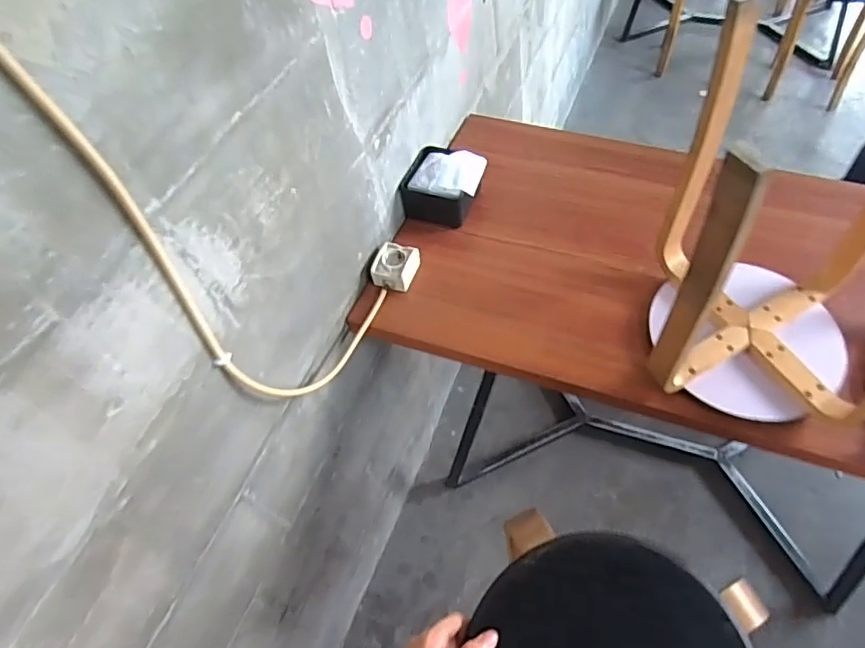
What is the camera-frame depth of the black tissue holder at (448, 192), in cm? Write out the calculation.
Opposite edges: (455, 150), (426, 222)
Real span across the line of sight ~ 14.8 cm
Span in the image = sqrt((455 - 426)**2 + (222 - 150)**2) = 78 px
Focal length ~ 560 px
Depth = focal length * real span / span in the image = 560 * 14.8 / 78 = 106.3 cm
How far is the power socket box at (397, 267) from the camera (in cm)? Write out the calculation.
Opposite edges: (371, 262), (416, 272)
Real span across the line of sight ~ 8.1 cm
Span in the image = sqrt((416 - 371)**2 + (272 - 262)**2) = 46 px
Depth = focal length * real span / span in the image = 560 * 8.1 / 46 = 98.6 cm
